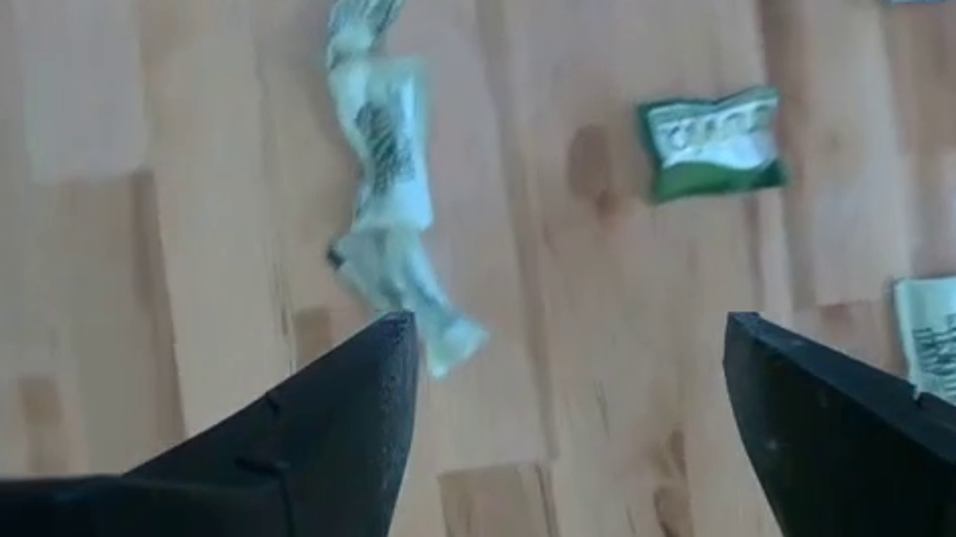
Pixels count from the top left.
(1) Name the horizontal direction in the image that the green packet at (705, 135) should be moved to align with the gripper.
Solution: left
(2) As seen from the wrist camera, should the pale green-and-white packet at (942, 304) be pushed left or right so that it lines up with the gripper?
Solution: left
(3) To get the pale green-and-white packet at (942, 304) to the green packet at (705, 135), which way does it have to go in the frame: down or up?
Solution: up
